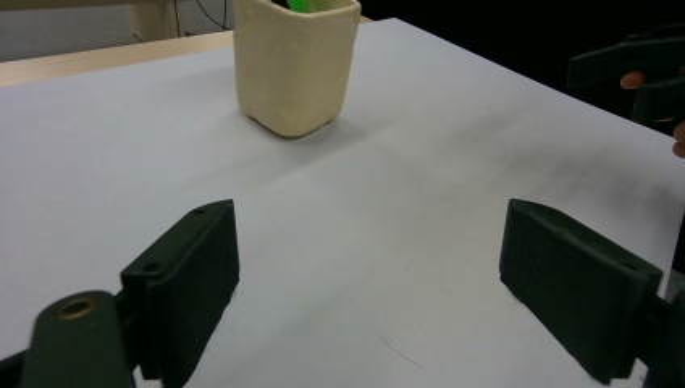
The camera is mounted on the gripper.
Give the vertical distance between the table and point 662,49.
5.2 inches
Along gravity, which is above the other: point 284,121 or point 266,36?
Point 266,36
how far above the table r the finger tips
4.3 inches
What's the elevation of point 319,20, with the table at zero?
4.3 inches
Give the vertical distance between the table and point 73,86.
0.0 inches
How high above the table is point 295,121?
0.9 inches
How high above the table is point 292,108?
1.5 inches
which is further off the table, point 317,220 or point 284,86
Point 284,86
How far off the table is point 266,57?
2.8 inches
